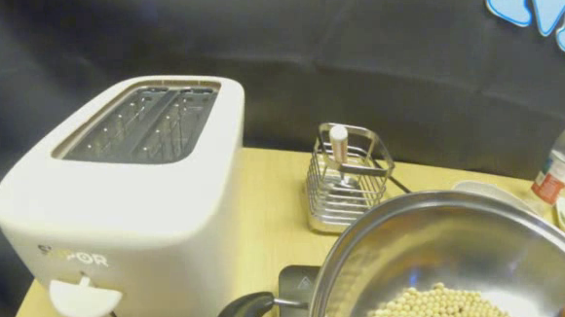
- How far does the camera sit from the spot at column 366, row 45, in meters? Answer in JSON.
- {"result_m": 0.427}
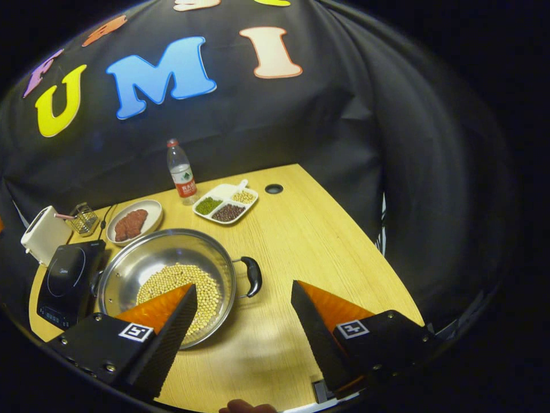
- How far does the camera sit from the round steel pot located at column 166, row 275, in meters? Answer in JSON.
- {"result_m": 0.303}
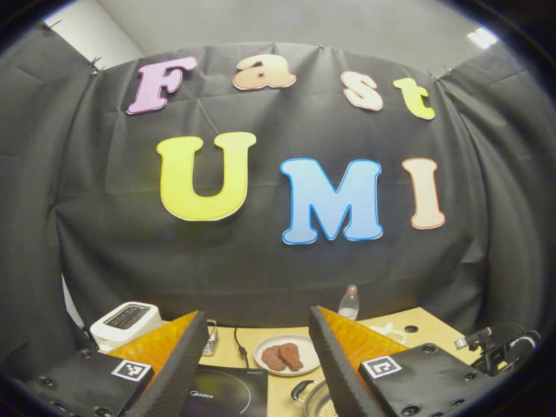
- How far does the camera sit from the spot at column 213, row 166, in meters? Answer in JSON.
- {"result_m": 0.702}
